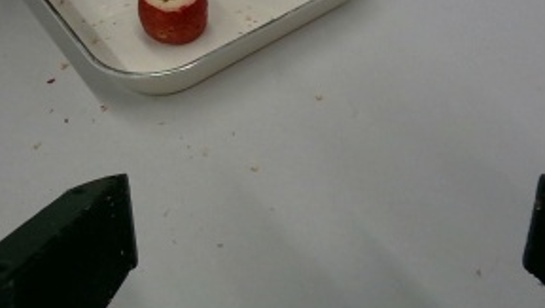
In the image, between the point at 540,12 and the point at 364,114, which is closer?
the point at 364,114

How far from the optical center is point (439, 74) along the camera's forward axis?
7.30 inches

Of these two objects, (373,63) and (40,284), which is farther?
(373,63)

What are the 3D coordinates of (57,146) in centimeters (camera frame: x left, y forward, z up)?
(8.3, 16.3, 0.3)

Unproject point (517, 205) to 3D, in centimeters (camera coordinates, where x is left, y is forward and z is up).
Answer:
(-9.2, 14.9, -1.9)

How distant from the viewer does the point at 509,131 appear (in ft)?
0.551

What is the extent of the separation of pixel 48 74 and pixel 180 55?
2.28 inches

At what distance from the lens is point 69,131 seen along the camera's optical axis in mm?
167

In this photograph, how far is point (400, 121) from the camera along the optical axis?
17.1 cm

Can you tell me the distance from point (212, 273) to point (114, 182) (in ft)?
0.207

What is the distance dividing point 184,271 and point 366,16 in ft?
0.494

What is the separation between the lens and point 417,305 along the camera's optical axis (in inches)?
5.11

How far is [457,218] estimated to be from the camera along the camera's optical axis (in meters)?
0.147

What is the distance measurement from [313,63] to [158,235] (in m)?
0.102

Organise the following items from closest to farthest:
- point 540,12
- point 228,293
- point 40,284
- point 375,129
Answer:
point 40,284
point 228,293
point 375,129
point 540,12

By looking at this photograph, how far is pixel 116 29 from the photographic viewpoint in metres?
0.196

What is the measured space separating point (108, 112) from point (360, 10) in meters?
0.131

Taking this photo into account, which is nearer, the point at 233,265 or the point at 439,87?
the point at 233,265

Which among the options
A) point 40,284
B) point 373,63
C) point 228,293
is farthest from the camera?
point 373,63

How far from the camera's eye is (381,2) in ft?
0.698

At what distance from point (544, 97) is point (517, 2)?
0.218 ft

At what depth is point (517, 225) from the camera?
0.474 ft

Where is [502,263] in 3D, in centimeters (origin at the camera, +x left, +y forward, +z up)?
(-7.9, 13.7, -3.8)
